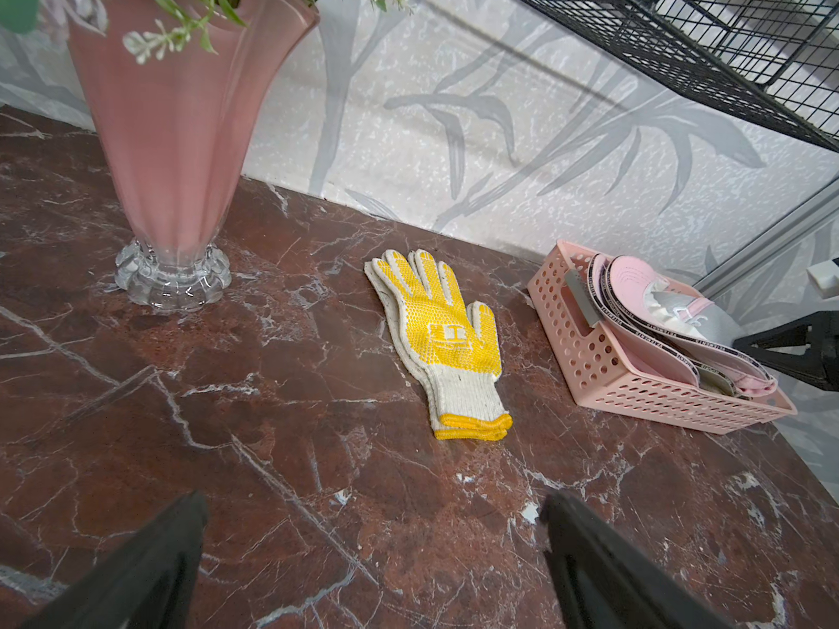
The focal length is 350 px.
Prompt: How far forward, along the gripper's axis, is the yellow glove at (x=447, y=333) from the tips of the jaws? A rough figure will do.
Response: It's 28 centimeters.

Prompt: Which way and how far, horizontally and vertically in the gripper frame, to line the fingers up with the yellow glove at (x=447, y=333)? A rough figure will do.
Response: Shift 8 centimeters right and 11 centimeters down.

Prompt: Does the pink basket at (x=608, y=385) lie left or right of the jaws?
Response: That's right.

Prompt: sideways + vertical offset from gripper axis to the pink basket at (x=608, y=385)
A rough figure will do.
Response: Move the gripper 26 centimeters right and 15 centimeters down.

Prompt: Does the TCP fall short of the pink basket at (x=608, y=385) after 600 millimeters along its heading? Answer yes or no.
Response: No.

